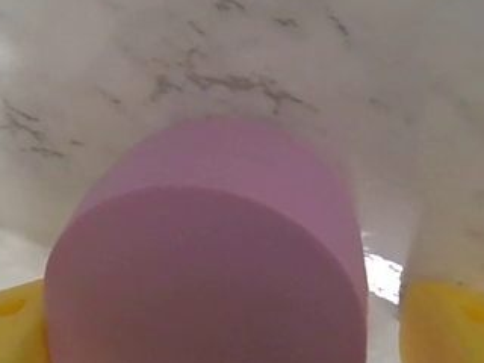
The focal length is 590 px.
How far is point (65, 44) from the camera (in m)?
0.083
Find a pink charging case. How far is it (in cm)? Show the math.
Location: (206, 277)
Endpoints: (47, 306), (365, 306)
Span in the image = 365 − 47 = 318 px
Physical span ≈ 3.7 cm
Distance = focal length × physical span / span in the image = 590 × 3.7 / 318 = 6.9 cm
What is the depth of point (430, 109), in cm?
7.8
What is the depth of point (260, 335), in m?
0.067
